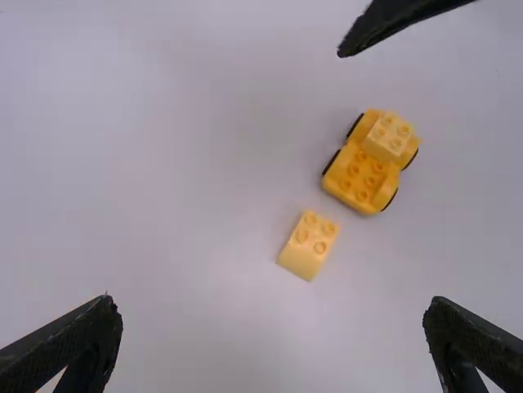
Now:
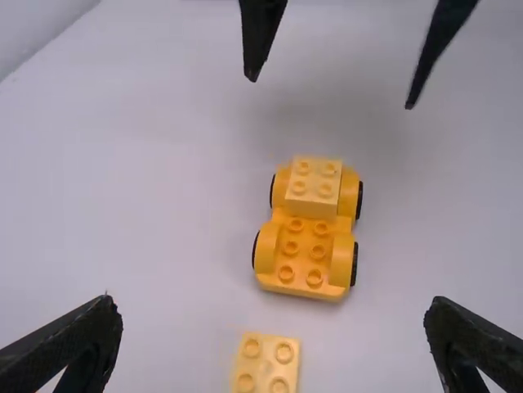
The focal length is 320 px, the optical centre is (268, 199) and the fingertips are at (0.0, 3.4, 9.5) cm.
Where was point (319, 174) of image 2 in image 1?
[396, 131]
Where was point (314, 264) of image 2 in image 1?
[365, 187]
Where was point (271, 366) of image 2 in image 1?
[319, 233]
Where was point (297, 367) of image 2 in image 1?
[334, 240]
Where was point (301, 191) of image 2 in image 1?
[379, 137]
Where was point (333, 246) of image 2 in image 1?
[384, 182]
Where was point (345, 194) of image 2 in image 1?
[406, 151]
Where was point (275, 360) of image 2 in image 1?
[323, 231]
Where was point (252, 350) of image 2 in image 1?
[310, 221]
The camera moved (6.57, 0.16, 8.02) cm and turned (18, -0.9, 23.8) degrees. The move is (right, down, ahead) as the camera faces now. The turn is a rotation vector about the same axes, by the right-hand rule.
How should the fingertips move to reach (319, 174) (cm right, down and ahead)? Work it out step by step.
Same point in image 1: (396, 131)
Lens distortion: small
Corrected for the turn = (396, 131) rotated by (-18, 0.9, -23.8) degrees = (380, 184)
Parallax in x = 380 − 319 = 61 px
Pixels from centre = 380 − 268 = 112 px
Depth = (focal length × move right − pixels from centre × move ahead) / parallax = (320 × 6.57 − 112 × 8.02) / 61 = (2102.4 − 898.24) / 61 = 1204.16 / 61 = 19.7 cm
Right of the camera = (x − centre x) × depth / focal length = (319 − 268) × 19.7 / 320 = 3.1 cm
Down from the camera = (y − centre y) × depth / focal length = (174 − 199) × 19.7 / 320 = -1.5 cm
From the fingertips = (right, down, depth) − fingertips = (3.1, -1.5, 19.7) − (0.0, 3.4, 9.5) = (3.1, -4.9, 10.2) cm
Between the fingers? no
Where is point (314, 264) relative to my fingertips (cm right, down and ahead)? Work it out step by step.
Same point in image 1: (365, 187)
Lens distortion: small
Corrected for the turn = (365, 187) rotated by (-18, 0.9, -23.8) degrees = (380, 246)
Parallax in x = 380 − 314 = 66 px
Pixels from centre = 380 − 268 = 112 px
Depth = (focal length × move right − pixels from centre × move ahead) / parallax = (320 × 6.57 − 112 × 8.02) / 66 = (2102.4 − 898.24) / 66 = 1204.16 / 66 = 18.2 cm
Right of the camera = (x − centre x) × depth / focal length = (314 − 268) × 18.2 / 320 = 2.6 cm
Down from the camera = (y − centre y) × depth / focal length = (264 − 199) × 18.2 / 320 = 3.7 cm
From the fingertips = (right, down, depth) − fingertips = (2.6, 3.7, 18.2) − (0.0, 3.4, 9.5) = (2.6, 0.3, 8.7) cm
Between the fingers? no
